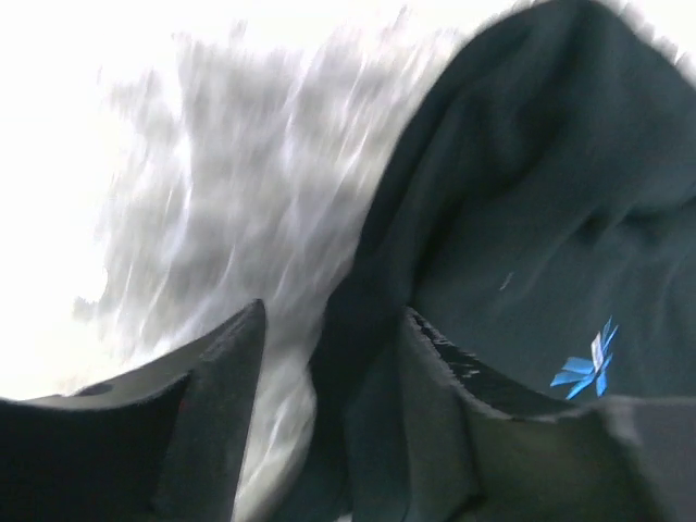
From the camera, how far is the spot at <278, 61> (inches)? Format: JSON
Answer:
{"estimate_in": 5}
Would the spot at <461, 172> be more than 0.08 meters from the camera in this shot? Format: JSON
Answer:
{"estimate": true}
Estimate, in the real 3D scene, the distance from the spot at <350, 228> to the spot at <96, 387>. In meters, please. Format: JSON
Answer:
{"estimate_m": 0.10}
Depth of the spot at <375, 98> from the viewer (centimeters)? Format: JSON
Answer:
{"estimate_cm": 15}
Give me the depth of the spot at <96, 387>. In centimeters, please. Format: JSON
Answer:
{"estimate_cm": 8}
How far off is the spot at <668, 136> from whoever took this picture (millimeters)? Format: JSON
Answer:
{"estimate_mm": 160}
